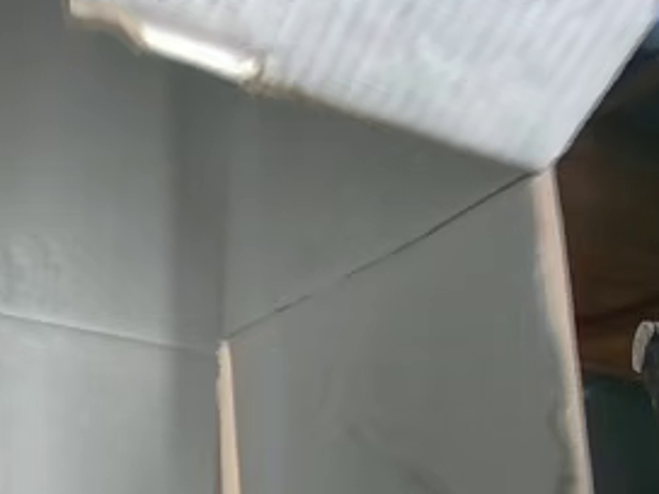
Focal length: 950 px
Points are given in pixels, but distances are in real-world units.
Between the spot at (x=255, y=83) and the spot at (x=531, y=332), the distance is 4 centimeters.
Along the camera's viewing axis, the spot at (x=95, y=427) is 16 centimeters out.
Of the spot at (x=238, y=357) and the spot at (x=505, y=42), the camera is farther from the spot at (x=238, y=357).
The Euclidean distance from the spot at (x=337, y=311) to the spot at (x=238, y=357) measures 4 centimeters.
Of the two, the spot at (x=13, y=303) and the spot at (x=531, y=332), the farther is the spot at (x=13, y=303).
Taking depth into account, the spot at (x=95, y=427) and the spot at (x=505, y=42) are 10 centimeters apart.
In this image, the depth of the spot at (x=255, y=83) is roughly 8 centimeters.
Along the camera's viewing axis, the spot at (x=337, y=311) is 14 centimeters out.
